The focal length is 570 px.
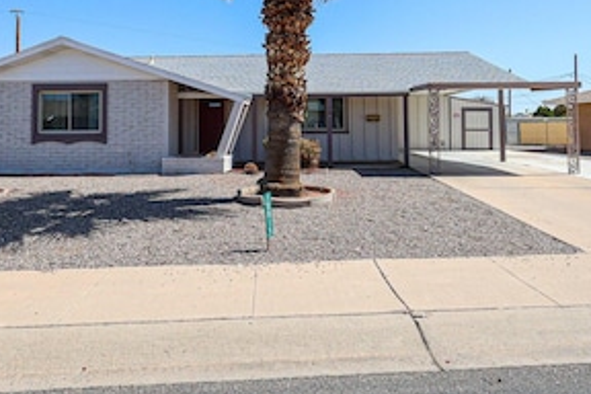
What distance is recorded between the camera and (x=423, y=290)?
5.95m

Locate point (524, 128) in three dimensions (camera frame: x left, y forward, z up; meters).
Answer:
(-13.78, 33.78, 4.29)

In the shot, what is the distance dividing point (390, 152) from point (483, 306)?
16.6 m

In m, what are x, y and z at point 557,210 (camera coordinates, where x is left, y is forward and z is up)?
(-4.83, 10.58, -0.18)

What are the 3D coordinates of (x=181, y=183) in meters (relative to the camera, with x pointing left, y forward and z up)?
(2.86, 14.32, 0.41)

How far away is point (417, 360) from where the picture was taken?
4.45 metres

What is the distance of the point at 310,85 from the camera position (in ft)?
67.9

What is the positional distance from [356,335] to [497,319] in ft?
4.35

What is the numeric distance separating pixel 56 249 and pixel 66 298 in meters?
2.11

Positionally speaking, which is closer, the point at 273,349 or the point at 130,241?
the point at 273,349

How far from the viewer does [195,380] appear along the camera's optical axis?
416 centimetres

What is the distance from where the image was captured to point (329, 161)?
66.1 feet

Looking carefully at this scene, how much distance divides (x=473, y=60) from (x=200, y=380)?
23.1 metres

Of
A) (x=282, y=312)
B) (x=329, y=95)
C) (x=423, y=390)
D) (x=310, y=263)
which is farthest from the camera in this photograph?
(x=329, y=95)

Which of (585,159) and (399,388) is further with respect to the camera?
(585,159)

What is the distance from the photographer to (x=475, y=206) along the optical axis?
35.8ft

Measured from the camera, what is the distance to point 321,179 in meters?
15.5

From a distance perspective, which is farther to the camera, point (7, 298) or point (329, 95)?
point (329, 95)

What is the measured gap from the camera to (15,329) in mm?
5035

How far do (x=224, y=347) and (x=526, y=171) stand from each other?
49.7 ft

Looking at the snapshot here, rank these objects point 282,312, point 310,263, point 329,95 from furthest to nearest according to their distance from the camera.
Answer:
point 329,95
point 310,263
point 282,312

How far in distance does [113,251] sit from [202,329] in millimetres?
3028

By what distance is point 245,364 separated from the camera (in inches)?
173
